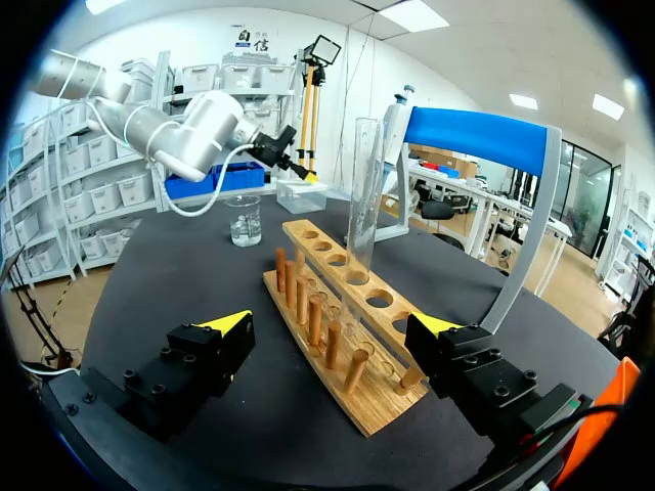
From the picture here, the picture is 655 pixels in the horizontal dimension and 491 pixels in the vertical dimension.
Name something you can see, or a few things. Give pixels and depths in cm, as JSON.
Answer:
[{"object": "wooden rack", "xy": [360, 408], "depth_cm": 13.3}, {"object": "test tube", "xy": [363, 195], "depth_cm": 14.3}]

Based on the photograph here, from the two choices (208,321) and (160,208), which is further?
(160,208)

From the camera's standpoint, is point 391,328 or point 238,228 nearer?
point 391,328

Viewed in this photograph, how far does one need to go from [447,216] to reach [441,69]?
10.561ft

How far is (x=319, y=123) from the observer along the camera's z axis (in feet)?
7.48

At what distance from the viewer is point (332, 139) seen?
245.3cm

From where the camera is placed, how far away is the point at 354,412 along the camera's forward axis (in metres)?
0.13

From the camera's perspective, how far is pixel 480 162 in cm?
450.8

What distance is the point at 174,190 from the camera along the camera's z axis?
1312mm

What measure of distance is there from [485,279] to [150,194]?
7.141ft

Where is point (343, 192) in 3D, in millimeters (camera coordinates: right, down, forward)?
(35, -140, 648)

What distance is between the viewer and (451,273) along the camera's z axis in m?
0.34

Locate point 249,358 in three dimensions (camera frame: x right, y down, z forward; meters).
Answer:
(-0.083, 0.121, 0.182)

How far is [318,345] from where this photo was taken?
0.627ft

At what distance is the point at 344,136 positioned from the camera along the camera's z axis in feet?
8.26

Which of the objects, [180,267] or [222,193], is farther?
[222,193]

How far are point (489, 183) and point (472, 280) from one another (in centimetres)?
590.5

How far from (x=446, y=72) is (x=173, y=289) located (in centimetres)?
452.3
